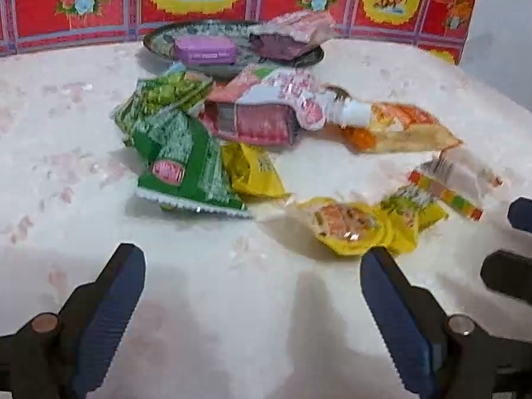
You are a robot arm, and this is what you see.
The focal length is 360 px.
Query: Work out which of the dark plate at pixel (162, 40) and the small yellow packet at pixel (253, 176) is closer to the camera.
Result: The small yellow packet
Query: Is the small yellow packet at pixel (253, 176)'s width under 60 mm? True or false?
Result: True
